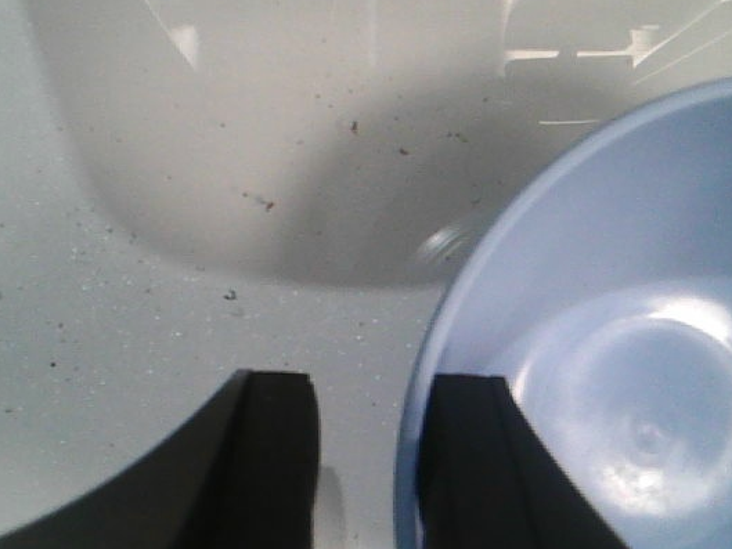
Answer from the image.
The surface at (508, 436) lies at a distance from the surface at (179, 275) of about nine centimetres.
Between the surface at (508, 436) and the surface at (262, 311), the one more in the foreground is the surface at (508, 436).
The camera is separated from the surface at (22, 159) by sixteen centimetres.
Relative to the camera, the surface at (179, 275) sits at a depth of sixteen centimetres.
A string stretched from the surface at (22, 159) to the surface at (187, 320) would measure five centimetres.
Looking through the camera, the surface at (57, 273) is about sixteen centimetres away.
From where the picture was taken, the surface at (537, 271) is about fourteen centimetres away.
